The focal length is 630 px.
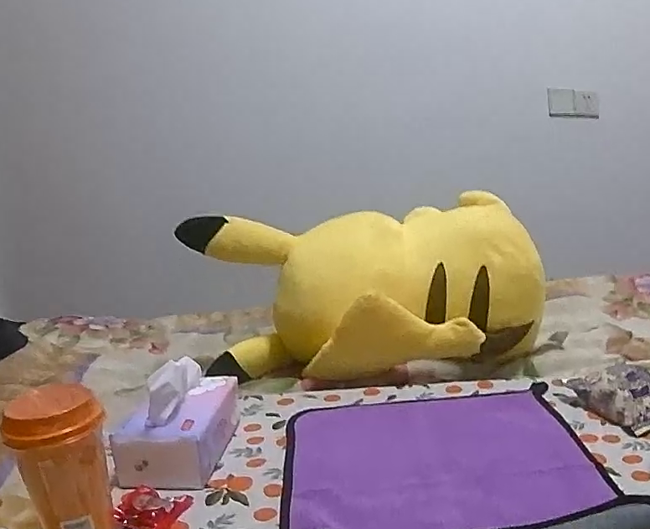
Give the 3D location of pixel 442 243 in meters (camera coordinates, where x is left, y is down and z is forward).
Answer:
(-0.163, -0.032, 0.868)

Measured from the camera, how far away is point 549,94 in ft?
6.070

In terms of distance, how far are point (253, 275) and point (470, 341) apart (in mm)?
1247

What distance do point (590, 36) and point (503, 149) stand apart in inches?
19.60

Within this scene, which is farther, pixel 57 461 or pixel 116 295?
pixel 116 295

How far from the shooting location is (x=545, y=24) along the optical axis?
5.947ft

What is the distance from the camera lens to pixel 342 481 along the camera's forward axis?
1.775ft

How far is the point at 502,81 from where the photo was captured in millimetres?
1851

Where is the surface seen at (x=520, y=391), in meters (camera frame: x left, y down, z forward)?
(-0.237, 0.149, 0.720)

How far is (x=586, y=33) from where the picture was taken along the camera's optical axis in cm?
181.0

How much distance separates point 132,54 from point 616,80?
1532 mm

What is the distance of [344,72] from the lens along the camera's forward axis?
186.1 centimetres

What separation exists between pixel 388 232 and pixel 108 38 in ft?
4.673

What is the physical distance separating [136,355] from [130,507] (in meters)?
0.536

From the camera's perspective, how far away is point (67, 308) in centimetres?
200.4

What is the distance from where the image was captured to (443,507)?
18.95 inches

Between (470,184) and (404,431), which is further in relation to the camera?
(470,184)

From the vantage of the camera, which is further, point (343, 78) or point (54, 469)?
point (343, 78)

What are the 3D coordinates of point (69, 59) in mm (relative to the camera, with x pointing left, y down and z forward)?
(830, -708, 1859)

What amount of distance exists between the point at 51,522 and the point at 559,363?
712 millimetres

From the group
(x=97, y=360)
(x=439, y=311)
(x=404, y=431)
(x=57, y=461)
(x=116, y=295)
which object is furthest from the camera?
(x=116, y=295)

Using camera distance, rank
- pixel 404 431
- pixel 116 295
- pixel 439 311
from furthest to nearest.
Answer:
pixel 116 295
pixel 439 311
pixel 404 431

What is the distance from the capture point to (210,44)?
6.072 feet
